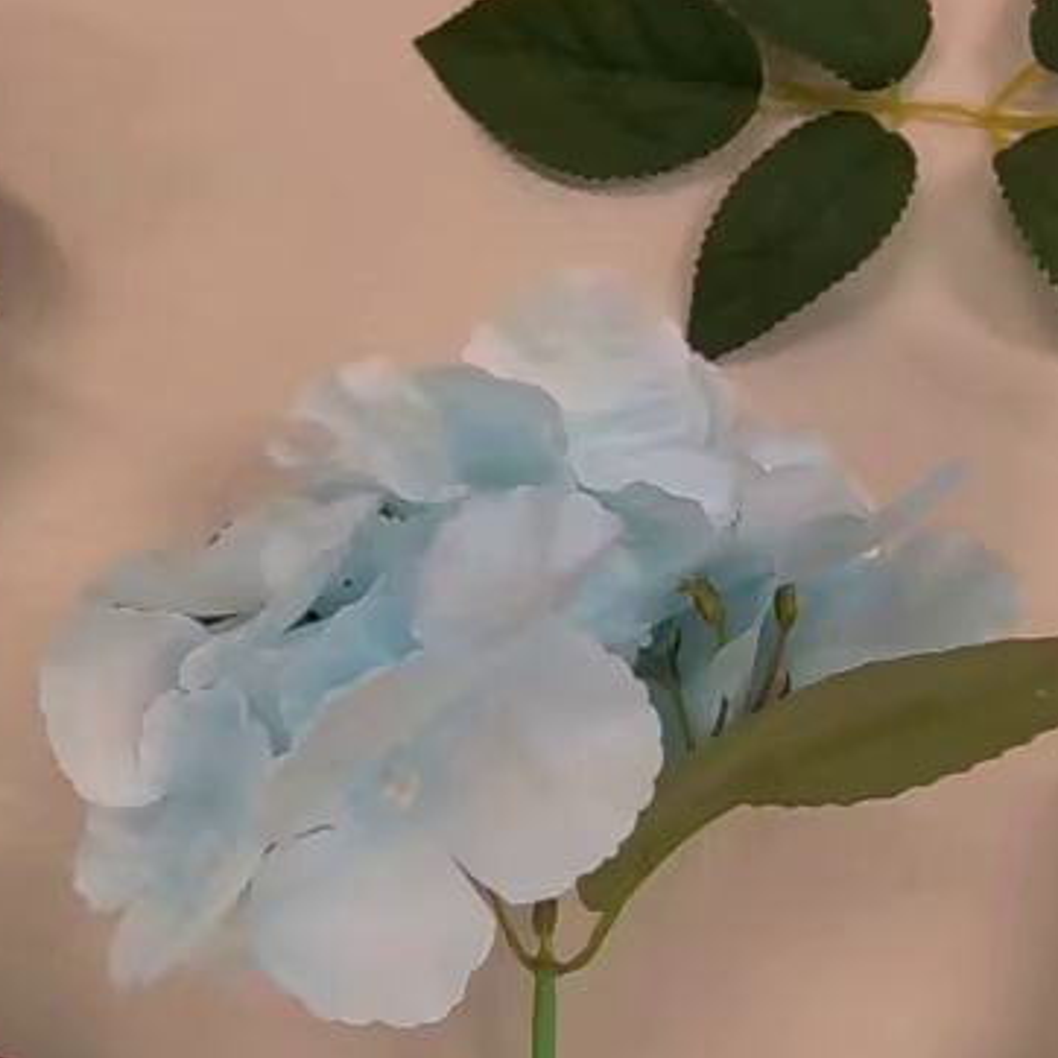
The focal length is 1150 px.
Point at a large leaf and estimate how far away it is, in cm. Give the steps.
Pixel: (580, 68)
Opposite edges: (496, 133), (718, 4)
Apparent size = sqrt((718 - 496)^2 + (133 - 4)^2) = 257 px
Physical size: about 5.1 cm
Distance from the camera = focal length * physical size / apparent size = 1150 * 5.1 / 257 = 22.8 cm
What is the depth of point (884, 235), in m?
0.229
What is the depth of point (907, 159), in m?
0.229
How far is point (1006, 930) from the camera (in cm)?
22.2
